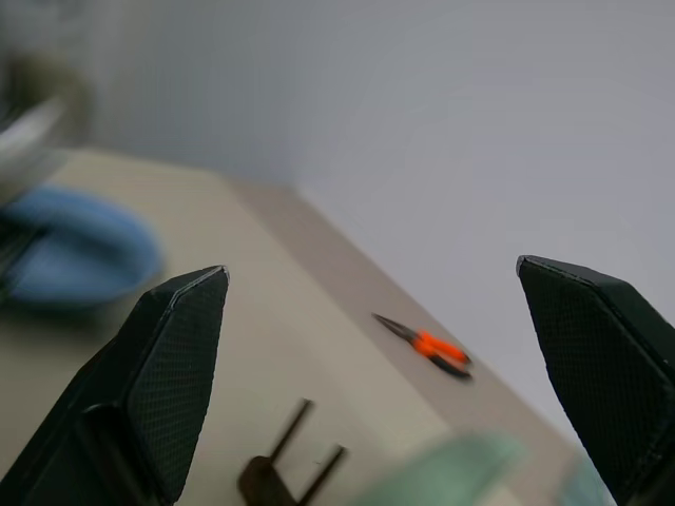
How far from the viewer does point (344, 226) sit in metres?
0.81

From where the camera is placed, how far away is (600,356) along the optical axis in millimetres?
71

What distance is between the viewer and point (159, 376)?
0.07 metres

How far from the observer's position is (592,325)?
7.3cm

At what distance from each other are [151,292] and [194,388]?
0.02 m

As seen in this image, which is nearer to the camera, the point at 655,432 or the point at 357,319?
the point at 655,432

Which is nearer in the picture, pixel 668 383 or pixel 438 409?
pixel 668 383

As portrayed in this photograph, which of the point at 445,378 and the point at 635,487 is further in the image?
the point at 445,378

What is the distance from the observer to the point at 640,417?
6.2 centimetres

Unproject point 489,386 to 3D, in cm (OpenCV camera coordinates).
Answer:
(22.3, 18.9, 58.5)

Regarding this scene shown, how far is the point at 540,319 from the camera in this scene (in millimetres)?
92

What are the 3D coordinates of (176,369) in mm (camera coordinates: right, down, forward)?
(-27, 20, 71)

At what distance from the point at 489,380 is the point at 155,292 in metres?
0.61

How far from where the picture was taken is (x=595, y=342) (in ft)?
0.24

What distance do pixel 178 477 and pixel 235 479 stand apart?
265mm

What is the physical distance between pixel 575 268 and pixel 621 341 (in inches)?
0.90

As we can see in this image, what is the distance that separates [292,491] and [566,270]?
0.29 m

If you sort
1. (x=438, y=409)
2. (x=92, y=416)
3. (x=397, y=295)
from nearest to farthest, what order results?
(x=92, y=416)
(x=438, y=409)
(x=397, y=295)

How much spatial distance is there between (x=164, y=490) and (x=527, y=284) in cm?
8.5

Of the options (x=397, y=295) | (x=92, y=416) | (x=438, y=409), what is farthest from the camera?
(x=397, y=295)

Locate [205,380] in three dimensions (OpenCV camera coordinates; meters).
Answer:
(-0.026, 0.026, 0.085)

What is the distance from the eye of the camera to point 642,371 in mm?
62

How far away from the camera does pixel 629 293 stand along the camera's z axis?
0.07 meters
